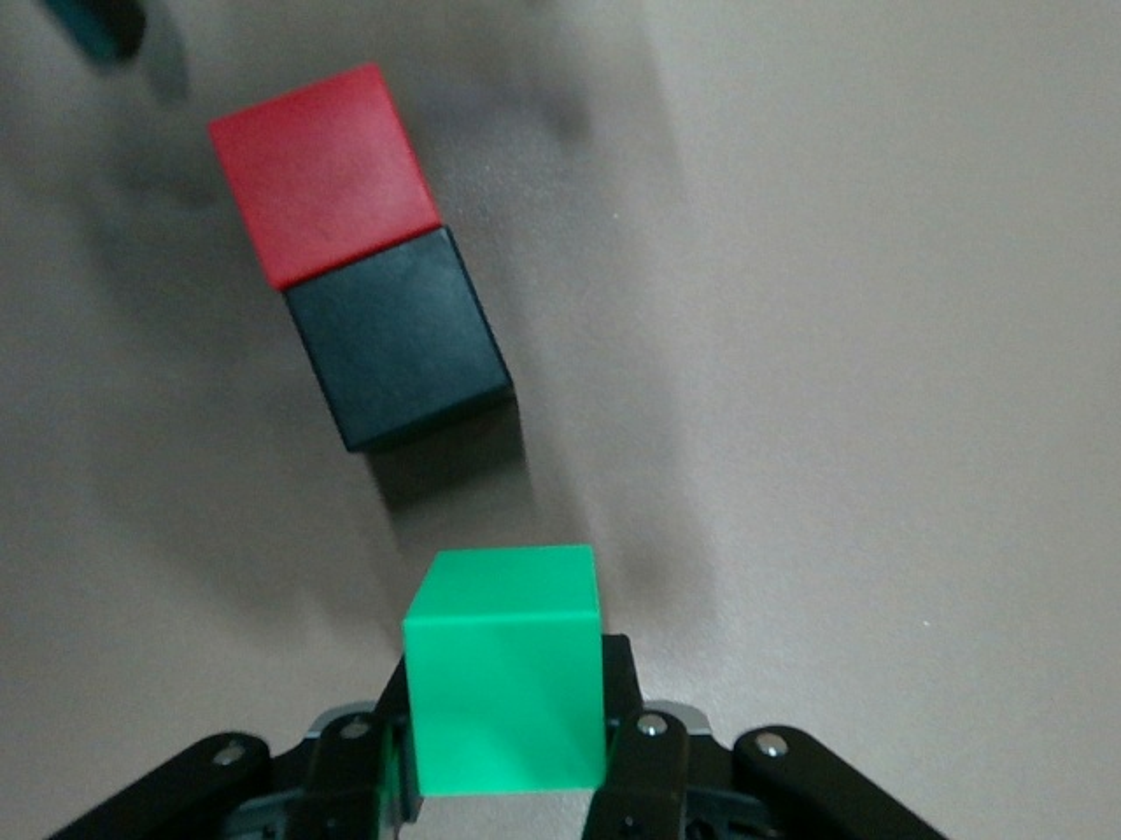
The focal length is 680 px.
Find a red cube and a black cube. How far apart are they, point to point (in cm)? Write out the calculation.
Red cube: pixel (324, 170), depth ≈ 11.8 cm
Black cube: pixel (398, 342), depth ≈ 11.9 cm
Gap across the image ≈ 3.2 cm
Depth gap = 11.9 - 11.8 = 0.1 cm
Distance = sqrt(gap across the image^2 + depth gap^2) = sqrt(3.2^2 + 0.1^2) = 3.2 cm
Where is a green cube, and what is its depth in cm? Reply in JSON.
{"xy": [505, 669], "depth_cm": 11.4}
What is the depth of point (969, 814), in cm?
17.2
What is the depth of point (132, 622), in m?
0.160
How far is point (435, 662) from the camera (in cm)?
11.4
